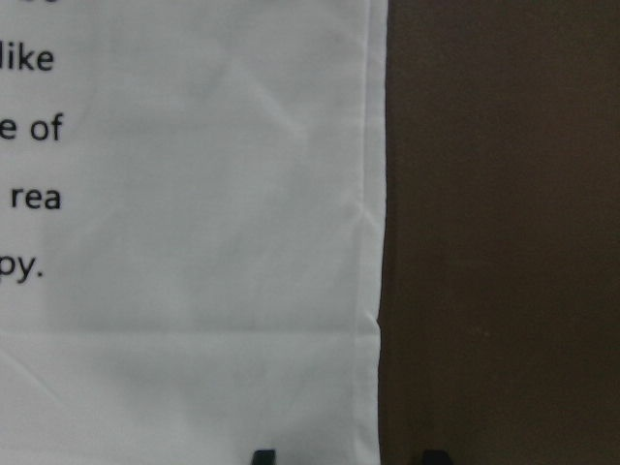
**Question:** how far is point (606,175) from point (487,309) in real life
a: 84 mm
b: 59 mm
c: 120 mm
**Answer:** b

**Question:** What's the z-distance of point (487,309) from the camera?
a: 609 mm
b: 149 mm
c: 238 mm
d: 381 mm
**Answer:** b

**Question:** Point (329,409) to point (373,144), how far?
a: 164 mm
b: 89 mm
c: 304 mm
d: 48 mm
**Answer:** b

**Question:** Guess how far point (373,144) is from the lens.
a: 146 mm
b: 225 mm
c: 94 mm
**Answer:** a

